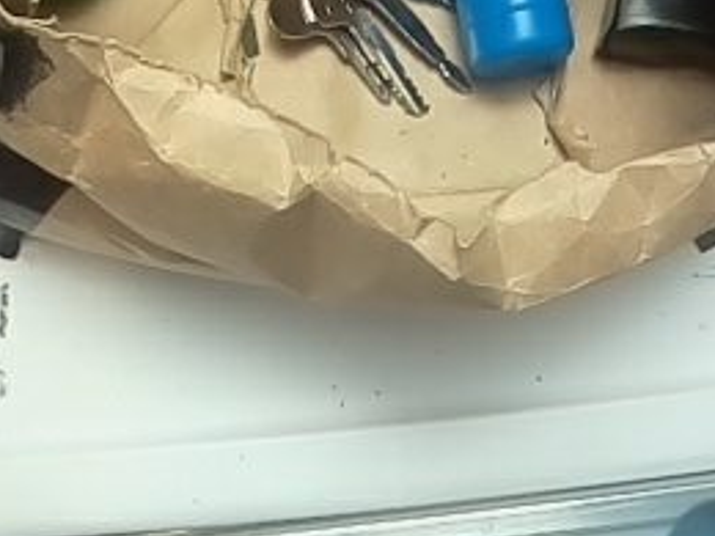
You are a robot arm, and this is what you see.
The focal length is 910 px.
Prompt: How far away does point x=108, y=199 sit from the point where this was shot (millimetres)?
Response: 195 mm

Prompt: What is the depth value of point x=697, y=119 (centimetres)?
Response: 30.7 cm

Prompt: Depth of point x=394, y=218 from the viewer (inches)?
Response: 7.0 in

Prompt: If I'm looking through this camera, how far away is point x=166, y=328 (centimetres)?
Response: 29.1 cm

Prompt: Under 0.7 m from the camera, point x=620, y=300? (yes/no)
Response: yes

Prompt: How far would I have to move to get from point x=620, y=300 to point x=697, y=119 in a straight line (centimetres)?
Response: 6.7 cm

